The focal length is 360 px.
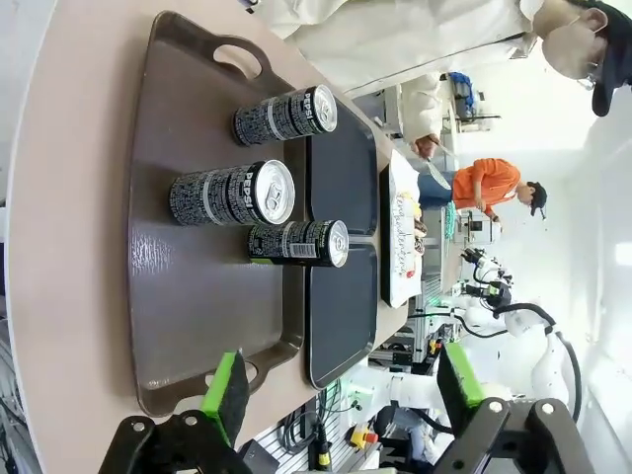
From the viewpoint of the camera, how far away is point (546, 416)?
0.076 metres

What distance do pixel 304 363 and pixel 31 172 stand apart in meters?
0.487

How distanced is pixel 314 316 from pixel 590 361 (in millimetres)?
3757

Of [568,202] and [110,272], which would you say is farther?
[568,202]

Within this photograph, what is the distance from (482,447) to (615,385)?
11.539 ft

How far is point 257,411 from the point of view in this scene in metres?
0.454

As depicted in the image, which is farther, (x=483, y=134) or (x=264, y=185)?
(x=483, y=134)

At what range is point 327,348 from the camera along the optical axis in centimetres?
64.1

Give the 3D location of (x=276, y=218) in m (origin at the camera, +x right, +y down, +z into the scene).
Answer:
(-0.037, -0.029, 0.281)

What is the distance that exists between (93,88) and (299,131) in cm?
21.5

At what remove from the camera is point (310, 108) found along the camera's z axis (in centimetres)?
33.8

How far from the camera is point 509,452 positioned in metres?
0.081

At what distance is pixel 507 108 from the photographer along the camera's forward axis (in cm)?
364.1

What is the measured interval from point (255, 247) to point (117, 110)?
226mm

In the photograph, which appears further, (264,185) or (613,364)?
(613,364)

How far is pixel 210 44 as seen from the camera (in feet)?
1.095

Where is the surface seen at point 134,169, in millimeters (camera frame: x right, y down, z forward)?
(-166, -76, 278)

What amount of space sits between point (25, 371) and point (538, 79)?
469.3 cm

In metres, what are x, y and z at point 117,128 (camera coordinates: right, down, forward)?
(-0.177, -0.109, 0.258)

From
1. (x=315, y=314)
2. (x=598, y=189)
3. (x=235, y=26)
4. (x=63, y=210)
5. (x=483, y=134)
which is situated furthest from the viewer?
(x=483, y=134)

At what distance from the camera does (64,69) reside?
0.202m

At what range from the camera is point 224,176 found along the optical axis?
28.2 cm

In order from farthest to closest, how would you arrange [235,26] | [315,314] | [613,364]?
[613,364] > [315,314] > [235,26]
